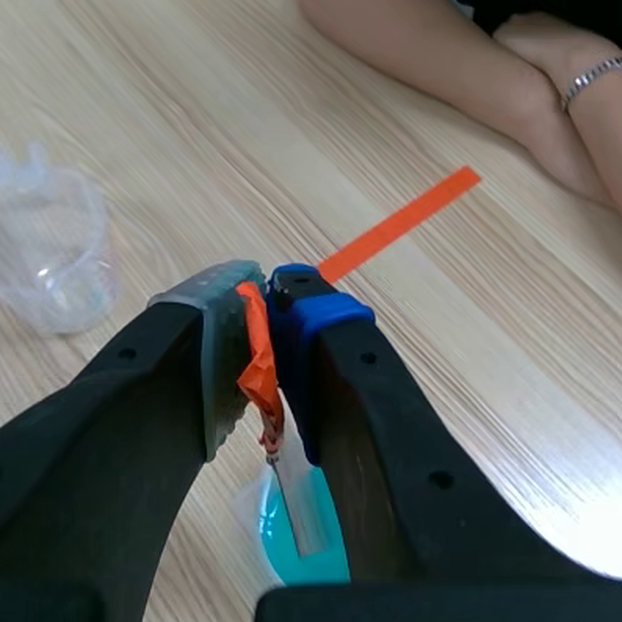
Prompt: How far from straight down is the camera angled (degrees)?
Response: 25

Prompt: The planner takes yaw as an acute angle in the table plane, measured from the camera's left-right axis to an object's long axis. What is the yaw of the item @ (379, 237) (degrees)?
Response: 37

